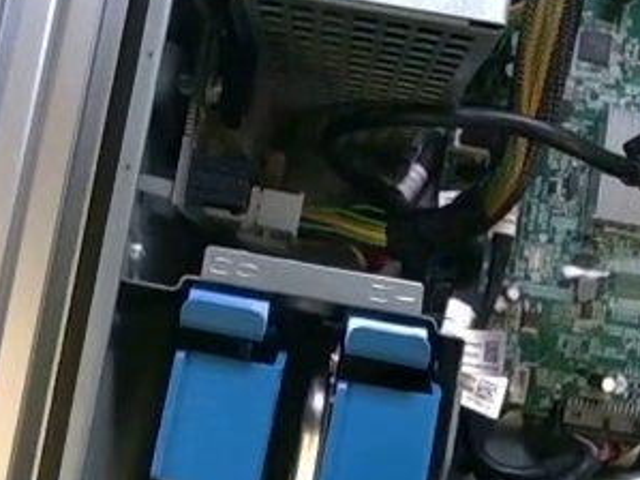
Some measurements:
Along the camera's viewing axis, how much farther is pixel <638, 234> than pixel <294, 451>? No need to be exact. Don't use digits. One hundred thirty-three millimetres.
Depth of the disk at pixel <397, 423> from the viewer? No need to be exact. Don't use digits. One hundred sixty-six millimetres.
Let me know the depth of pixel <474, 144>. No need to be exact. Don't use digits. Three hundred one millimetres.
